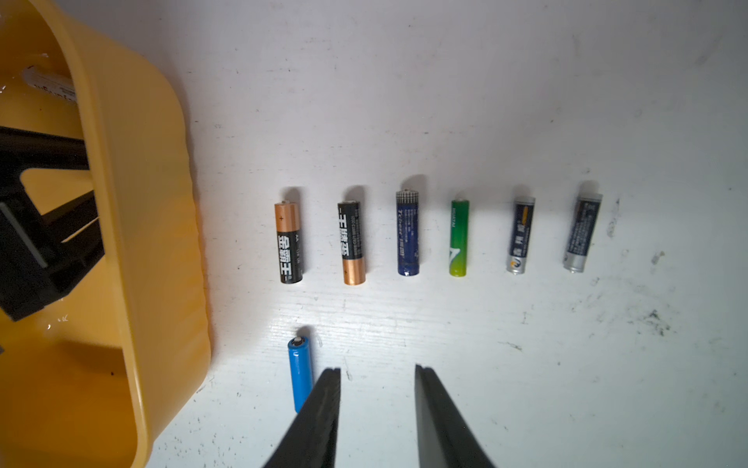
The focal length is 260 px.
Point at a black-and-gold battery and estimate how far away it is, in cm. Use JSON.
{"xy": [349, 208], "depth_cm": 15.3}
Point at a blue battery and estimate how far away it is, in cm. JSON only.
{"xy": [406, 197], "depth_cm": 14.8}
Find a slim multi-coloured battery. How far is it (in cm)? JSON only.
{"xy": [588, 200], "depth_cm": 14.3}
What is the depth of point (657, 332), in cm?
15.8
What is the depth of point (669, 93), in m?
0.14
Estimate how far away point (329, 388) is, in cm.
8.5
